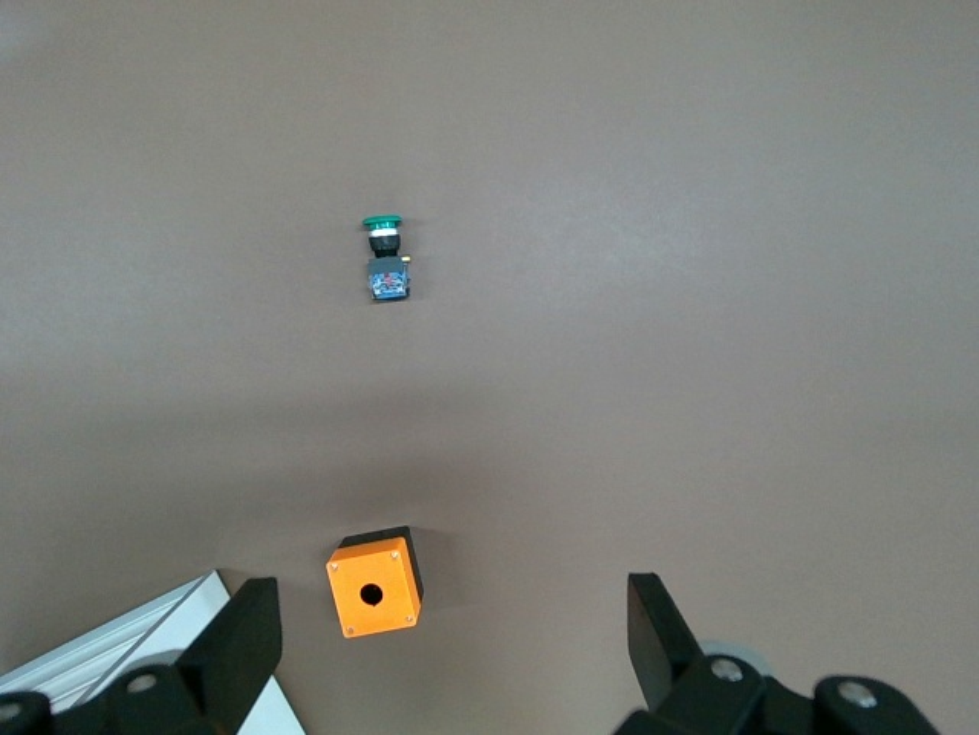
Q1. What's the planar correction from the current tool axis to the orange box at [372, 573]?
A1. Left 9.9 cm; down 17.7 cm

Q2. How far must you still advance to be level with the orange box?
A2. 37.7 cm

